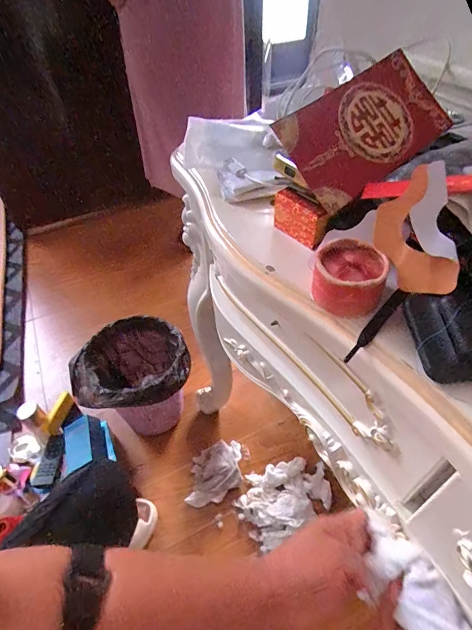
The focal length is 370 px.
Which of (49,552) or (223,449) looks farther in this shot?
(223,449)

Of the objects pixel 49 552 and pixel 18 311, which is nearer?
pixel 49 552

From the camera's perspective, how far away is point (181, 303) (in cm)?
151.5

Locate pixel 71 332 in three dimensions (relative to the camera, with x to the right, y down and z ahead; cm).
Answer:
(-61.4, 6.5, 138.1)

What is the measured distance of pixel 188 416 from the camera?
103.9cm

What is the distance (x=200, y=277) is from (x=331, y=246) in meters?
0.382

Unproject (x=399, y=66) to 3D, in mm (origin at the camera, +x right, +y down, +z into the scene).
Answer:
(155, -235, 351)

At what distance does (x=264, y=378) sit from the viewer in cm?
48.2

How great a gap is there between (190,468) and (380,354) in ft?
2.644

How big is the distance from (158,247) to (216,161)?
3.591 ft

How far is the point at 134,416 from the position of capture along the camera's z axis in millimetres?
927

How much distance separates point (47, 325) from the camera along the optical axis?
1.372 meters

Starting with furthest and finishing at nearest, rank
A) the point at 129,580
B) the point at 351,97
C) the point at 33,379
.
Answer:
the point at 33,379, the point at 351,97, the point at 129,580

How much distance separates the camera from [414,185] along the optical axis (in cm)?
27.9

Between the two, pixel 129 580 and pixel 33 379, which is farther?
pixel 33 379

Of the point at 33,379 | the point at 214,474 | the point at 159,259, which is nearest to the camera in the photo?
the point at 214,474

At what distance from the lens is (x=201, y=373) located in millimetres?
1175

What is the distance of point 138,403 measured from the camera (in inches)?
32.17

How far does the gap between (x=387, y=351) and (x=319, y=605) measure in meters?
0.192

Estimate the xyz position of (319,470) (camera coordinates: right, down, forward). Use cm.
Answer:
(21.2, 39.3, 94.0)

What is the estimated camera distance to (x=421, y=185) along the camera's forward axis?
0.902 ft

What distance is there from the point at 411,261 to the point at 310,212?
3.83 inches
